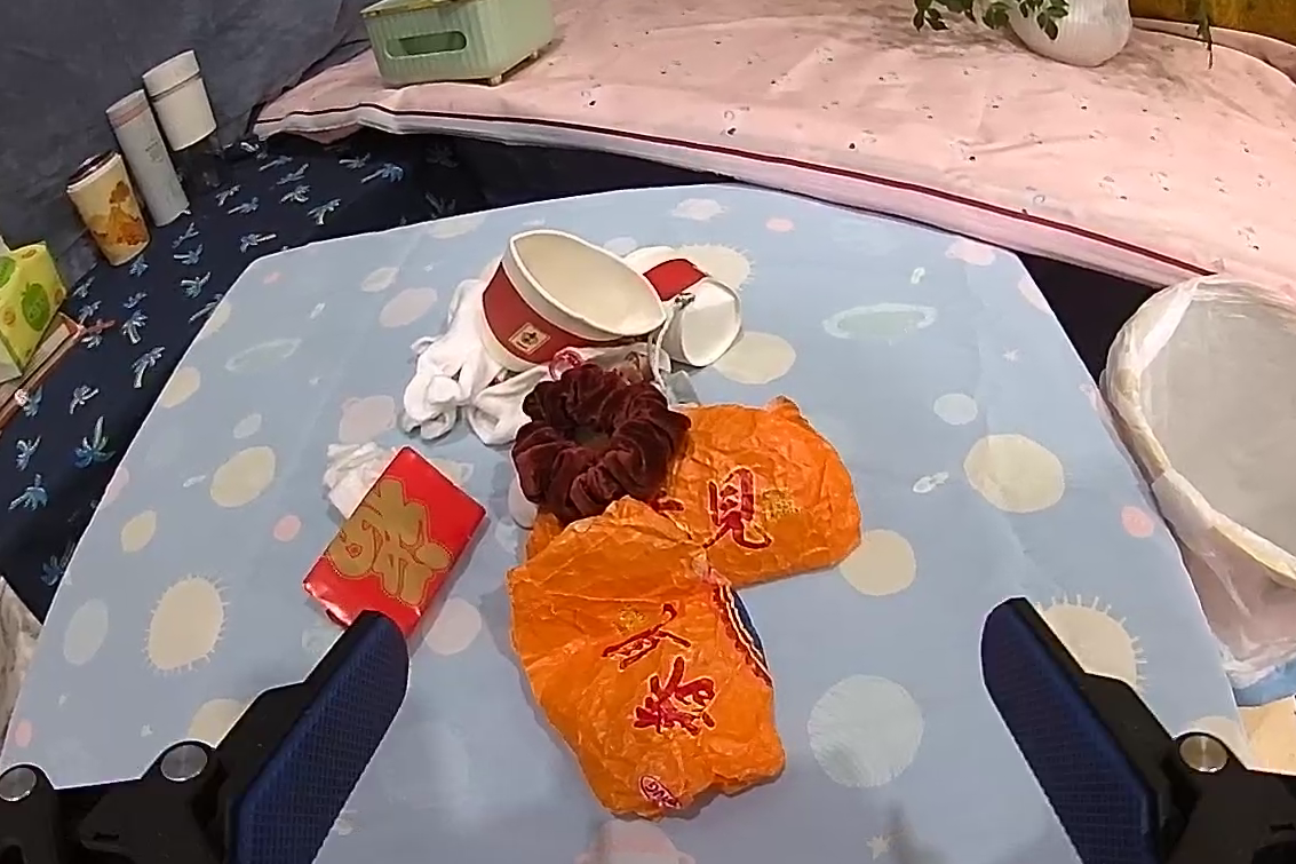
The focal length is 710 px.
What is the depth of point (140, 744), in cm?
25.0
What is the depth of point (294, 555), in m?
0.333
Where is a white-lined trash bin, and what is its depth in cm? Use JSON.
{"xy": [1271, 450], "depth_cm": 41.5}
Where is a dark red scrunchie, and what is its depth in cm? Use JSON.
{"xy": [596, 438], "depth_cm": 30.4}
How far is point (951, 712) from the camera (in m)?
0.250
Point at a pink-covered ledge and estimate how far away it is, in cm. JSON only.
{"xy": [859, 106], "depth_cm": 57.5}
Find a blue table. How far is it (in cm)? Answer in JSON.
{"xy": [916, 370], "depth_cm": 38.9}
